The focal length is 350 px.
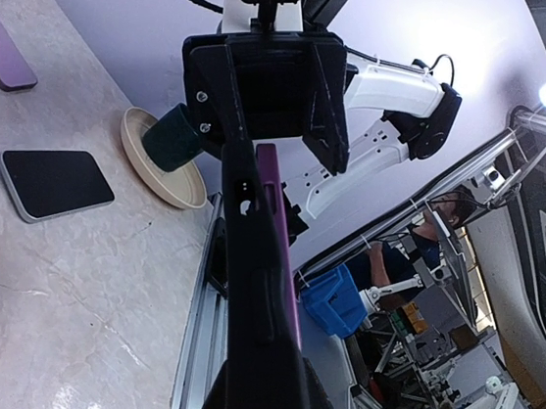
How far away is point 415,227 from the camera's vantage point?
800mm

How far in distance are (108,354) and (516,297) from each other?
5453 mm

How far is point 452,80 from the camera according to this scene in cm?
68.0

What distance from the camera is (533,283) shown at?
11.784 ft

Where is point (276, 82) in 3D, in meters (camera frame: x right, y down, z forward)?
(0.003, -0.072, 0.198)

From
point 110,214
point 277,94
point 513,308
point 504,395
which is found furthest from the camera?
point 513,308

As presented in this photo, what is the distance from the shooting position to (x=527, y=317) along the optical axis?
385.3 centimetres

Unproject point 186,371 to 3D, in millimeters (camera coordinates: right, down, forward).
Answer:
(-86, 169, 314)

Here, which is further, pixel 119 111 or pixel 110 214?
pixel 119 111

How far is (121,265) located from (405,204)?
26.13 inches

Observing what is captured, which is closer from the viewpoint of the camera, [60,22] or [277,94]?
[277,94]

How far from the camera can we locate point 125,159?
458 mm

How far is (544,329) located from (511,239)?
55.39 inches

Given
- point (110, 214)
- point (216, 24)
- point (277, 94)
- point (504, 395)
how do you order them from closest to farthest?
1. point (277, 94)
2. point (110, 214)
3. point (216, 24)
4. point (504, 395)

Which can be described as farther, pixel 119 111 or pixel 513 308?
pixel 513 308

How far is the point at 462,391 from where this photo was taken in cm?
303.0

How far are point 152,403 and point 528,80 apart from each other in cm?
100.4

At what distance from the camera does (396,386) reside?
2.849 metres

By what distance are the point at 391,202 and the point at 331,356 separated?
39.2 centimetres

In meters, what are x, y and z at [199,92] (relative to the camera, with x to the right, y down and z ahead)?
(-0.043, -0.066, 0.193)

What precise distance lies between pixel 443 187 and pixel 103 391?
793mm

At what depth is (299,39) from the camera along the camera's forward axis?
0.186 meters

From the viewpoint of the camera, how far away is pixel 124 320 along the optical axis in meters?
0.282
